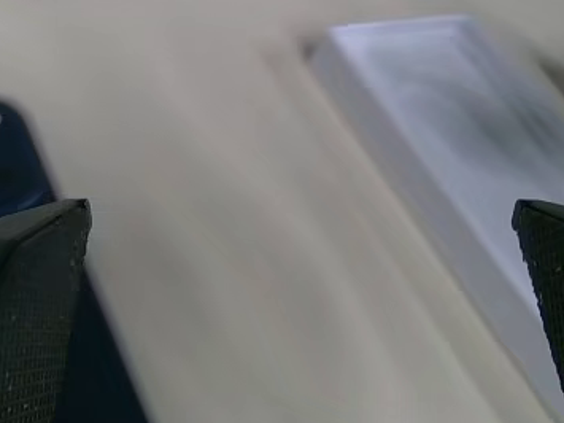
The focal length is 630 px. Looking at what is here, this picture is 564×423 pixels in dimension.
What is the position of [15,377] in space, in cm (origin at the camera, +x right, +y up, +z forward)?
(-3.0, -1.9, 7.0)

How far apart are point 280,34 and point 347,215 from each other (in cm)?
9.6

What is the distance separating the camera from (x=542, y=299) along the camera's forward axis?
0.317 ft

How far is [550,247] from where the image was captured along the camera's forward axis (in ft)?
0.308

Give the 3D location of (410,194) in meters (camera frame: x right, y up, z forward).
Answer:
(0.050, 0.007, 0.248)

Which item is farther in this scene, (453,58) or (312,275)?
(453,58)

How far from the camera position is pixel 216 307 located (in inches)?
7.38

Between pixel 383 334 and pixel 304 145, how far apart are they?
3.07 inches

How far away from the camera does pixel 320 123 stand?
0.252 metres

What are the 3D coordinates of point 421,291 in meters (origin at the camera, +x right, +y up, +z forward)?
(0.049, -0.028, 0.223)

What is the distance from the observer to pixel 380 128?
25.8cm

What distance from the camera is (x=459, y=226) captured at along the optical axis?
0.788ft

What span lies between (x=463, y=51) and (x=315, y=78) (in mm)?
100

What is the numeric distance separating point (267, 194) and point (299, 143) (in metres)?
0.031

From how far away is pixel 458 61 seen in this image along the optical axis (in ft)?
1.036

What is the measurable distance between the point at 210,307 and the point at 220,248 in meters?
0.021

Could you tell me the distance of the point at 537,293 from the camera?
0.325 feet

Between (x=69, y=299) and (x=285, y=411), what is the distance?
0.330 ft

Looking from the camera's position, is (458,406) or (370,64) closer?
(458,406)

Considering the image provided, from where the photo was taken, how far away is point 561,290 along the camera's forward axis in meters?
0.091
